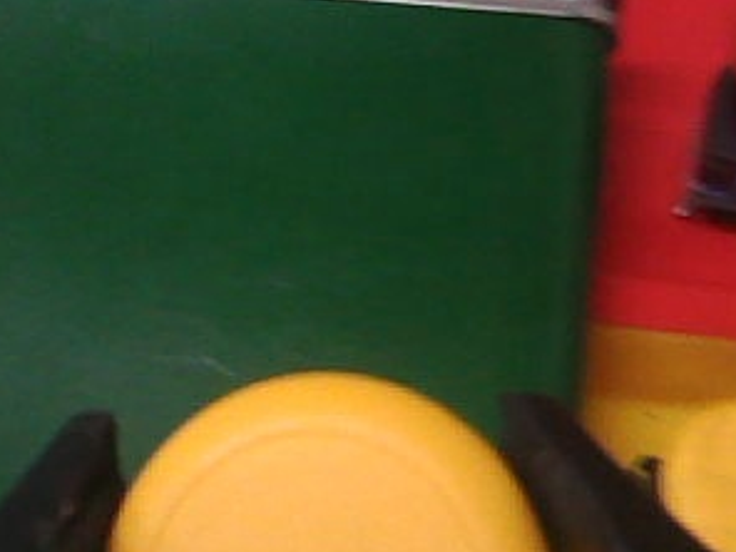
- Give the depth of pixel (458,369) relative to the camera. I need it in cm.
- ~27.1 cm
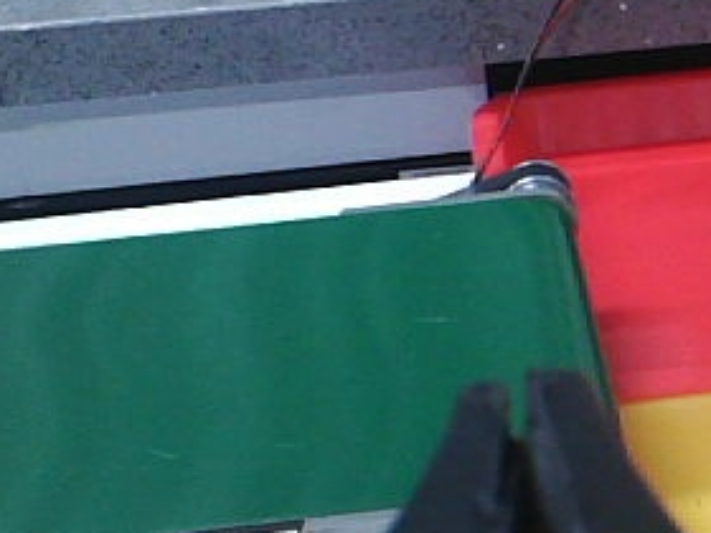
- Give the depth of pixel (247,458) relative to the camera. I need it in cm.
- ~32.2 cm
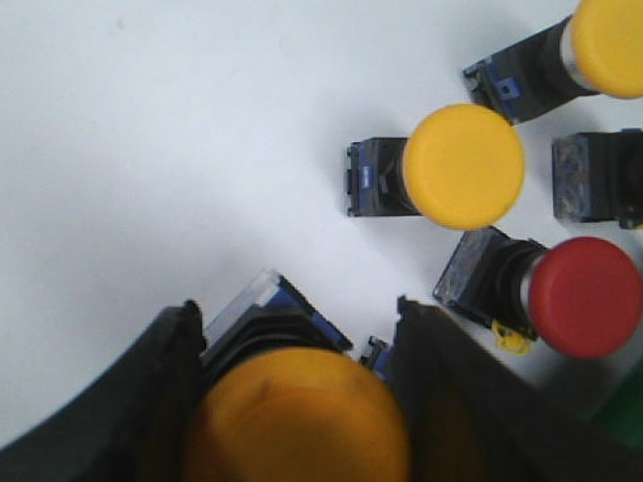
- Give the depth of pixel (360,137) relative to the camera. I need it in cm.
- ~26.2 cm
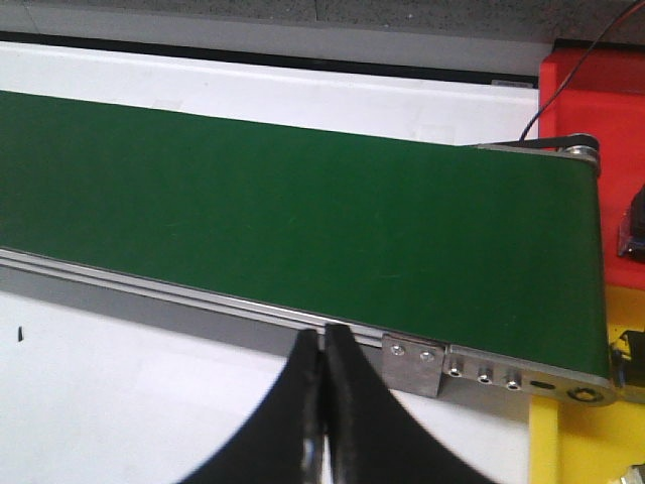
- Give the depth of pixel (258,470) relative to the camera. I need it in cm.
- ~6.4 cm
